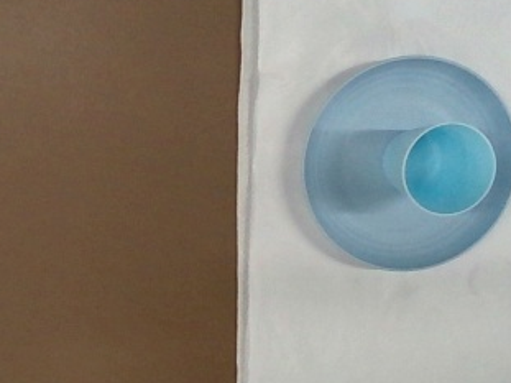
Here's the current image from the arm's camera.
- How wide should I open the fingers to get around the cup at column 447, row 170?
- 9.1cm wide.
- If I drew a straight line from the cup at column 447, row 170 to the blue plate at column 368, row 229, how long would it be?
- Best guess: 8.8cm.
